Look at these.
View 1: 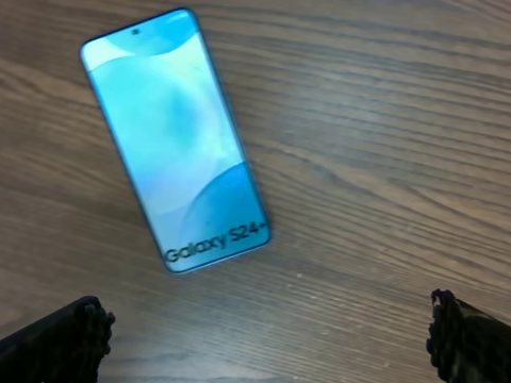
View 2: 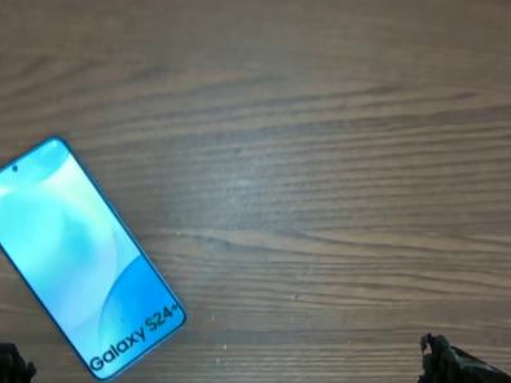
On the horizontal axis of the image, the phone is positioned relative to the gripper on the left.
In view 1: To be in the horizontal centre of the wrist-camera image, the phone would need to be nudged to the right.
